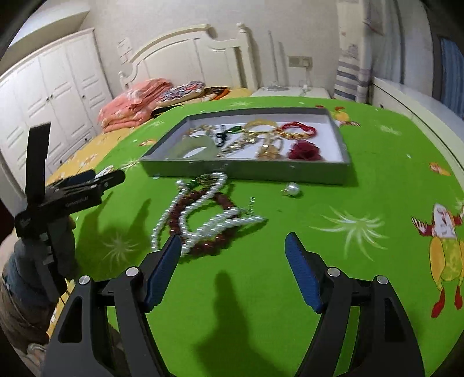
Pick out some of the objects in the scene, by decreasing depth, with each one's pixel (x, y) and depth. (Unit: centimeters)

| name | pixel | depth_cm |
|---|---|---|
| folded pink blanket | [124, 118] | 121.9 |
| white headboard | [181, 56] | 118.7 |
| folded pink blanket | [141, 94] | 115.4 |
| gold bangle | [256, 122] | 31.4 |
| pale jade bangle | [187, 144] | 29.6 |
| red bracelet | [311, 131] | 26.9 |
| dark red scrunchie | [302, 149] | 20.3 |
| gray jewelry tray | [335, 170] | 16.9 |
| white pearl necklace | [217, 224] | 16.2 |
| red bracelet | [213, 246] | 15.7 |

